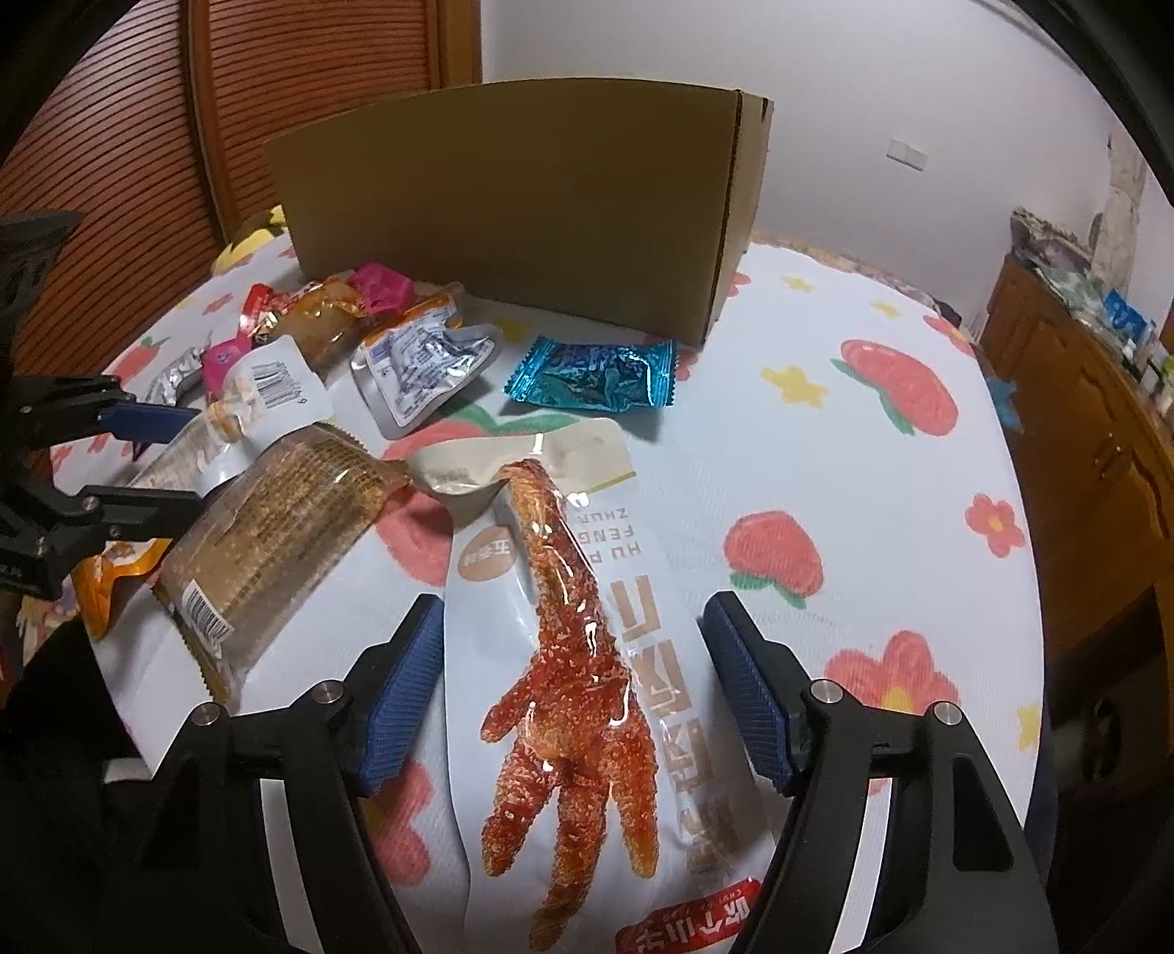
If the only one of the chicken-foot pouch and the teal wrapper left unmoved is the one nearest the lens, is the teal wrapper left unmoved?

No.

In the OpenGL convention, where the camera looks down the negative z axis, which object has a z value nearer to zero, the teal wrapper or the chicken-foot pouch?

The chicken-foot pouch.

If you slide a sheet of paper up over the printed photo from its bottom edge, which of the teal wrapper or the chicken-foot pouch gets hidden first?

The chicken-foot pouch.

